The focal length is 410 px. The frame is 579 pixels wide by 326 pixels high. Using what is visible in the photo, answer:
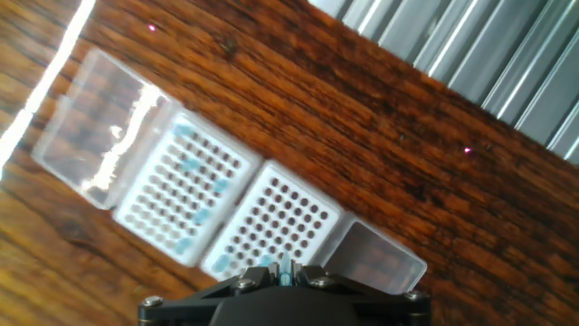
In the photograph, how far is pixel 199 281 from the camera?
0.428m

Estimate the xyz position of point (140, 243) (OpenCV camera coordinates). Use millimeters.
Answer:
(-158, 87, 427)

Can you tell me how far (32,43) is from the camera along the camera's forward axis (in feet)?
1.340

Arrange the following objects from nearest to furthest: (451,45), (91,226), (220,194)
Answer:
(220,194)
(451,45)
(91,226)

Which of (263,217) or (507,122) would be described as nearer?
(263,217)

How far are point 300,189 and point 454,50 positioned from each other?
0.666 ft

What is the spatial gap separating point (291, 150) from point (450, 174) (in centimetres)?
16.0

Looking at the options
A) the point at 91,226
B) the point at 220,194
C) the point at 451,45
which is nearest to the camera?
the point at 220,194

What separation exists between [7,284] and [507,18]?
1.894 feet

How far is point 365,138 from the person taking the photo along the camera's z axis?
1.335ft

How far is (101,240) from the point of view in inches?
16.85

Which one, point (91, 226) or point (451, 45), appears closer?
point (451, 45)

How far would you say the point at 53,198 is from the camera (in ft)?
1.394

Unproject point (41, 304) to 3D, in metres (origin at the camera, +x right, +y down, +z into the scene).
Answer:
(-0.268, 0.155, 0.438)

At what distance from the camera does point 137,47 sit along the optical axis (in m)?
0.406

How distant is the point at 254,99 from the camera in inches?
16.04

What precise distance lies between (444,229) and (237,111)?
240 mm

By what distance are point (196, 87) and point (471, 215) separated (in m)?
0.304

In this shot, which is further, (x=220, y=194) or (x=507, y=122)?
(x=507, y=122)

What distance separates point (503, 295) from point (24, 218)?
0.500 m

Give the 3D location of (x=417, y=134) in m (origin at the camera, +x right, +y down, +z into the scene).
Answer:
(0.124, -0.024, 0.405)

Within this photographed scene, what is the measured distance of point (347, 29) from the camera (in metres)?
0.397

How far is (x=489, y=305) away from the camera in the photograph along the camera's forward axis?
0.420m
